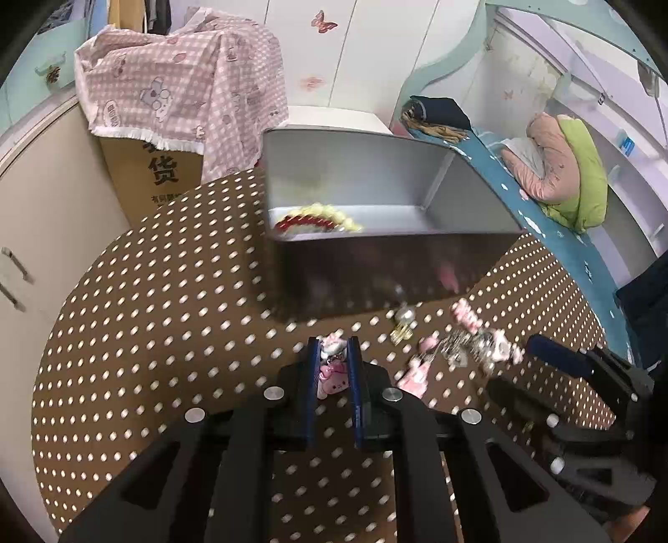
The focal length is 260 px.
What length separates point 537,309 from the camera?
184 millimetres

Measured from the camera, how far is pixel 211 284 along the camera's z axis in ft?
0.477

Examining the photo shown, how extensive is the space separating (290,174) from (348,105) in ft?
4.518

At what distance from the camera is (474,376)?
0.140 m

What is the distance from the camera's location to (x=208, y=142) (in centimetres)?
47.9

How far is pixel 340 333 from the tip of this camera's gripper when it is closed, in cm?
1.4

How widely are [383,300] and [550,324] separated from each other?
182 millimetres

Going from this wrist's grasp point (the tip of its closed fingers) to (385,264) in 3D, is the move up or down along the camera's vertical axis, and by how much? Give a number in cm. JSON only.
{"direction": "up", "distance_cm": 4.2}

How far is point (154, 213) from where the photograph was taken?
0.167 metres

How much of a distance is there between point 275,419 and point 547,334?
23.2cm

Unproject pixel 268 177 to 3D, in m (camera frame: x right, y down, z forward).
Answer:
(-0.030, -0.045, 0.105)

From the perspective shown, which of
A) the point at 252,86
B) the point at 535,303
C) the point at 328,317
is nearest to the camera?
the point at 328,317

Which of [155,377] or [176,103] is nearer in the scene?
[155,377]

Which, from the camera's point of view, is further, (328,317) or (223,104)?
(223,104)

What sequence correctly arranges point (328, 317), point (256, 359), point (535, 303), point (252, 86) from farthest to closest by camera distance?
point (252, 86)
point (535, 303)
point (328, 317)
point (256, 359)

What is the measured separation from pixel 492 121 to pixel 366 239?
1.904 metres

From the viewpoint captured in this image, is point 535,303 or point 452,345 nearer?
point 452,345

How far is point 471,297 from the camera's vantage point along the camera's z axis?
0.584ft

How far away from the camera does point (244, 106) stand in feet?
1.917

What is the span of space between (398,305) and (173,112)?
0.636m

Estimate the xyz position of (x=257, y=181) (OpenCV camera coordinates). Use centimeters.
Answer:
(-6.8, -8.7, 20.8)

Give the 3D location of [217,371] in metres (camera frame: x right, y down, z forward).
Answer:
(-0.061, 0.047, 0.118)

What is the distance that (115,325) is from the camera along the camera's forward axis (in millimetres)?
114

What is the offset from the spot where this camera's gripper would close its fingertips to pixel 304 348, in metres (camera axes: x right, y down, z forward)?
(-0.016, 0.002, 0.004)

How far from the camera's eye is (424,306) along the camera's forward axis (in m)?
0.164

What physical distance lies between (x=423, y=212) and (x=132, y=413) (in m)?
0.262

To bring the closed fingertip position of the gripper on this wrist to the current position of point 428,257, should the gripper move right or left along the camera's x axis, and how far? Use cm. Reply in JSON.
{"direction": "right", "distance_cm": 4.4}
